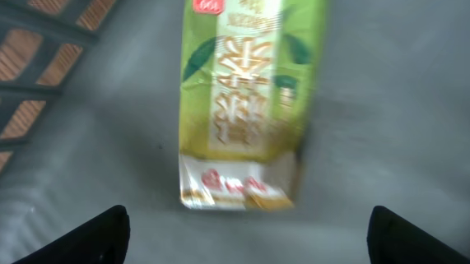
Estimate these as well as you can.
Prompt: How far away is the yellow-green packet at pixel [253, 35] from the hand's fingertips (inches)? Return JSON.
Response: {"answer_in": 3}

